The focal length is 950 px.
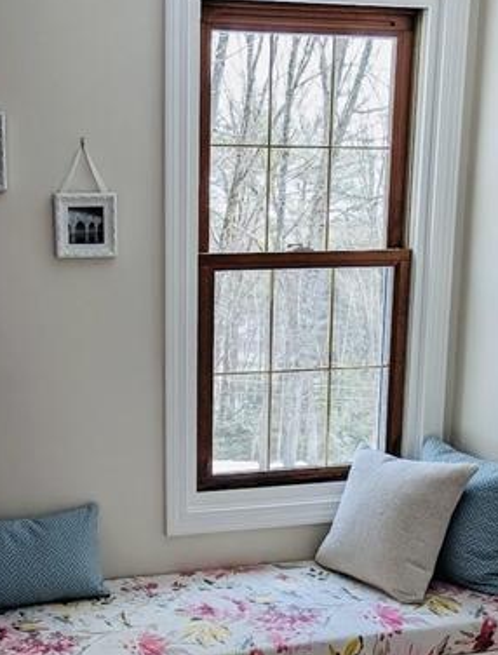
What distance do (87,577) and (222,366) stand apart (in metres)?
0.73

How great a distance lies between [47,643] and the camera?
2152mm

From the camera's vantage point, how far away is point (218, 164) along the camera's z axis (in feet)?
8.97

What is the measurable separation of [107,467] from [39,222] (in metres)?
0.70

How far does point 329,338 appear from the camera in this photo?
9.48ft

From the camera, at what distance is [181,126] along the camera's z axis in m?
2.62

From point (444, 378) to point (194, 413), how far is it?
80 cm

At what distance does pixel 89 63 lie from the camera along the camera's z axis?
252 cm

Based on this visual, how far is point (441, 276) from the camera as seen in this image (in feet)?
9.60

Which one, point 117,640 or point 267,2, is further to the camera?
point 267,2

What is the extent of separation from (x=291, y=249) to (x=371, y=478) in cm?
70

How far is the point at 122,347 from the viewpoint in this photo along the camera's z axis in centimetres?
261

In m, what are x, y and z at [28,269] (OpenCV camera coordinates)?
(-0.58, -0.15, 2.49)

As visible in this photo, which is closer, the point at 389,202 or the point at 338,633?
the point at 338,633

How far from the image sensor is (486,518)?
102 inches

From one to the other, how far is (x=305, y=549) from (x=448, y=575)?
447 mm

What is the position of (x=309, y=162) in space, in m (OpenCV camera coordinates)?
(0.17, -0.47, 2.83)

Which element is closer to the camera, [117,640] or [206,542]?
[117,640]

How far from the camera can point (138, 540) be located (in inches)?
105

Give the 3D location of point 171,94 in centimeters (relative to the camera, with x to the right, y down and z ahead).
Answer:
(-21, -61, 260)

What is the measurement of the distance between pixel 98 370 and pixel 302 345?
636 millimetres
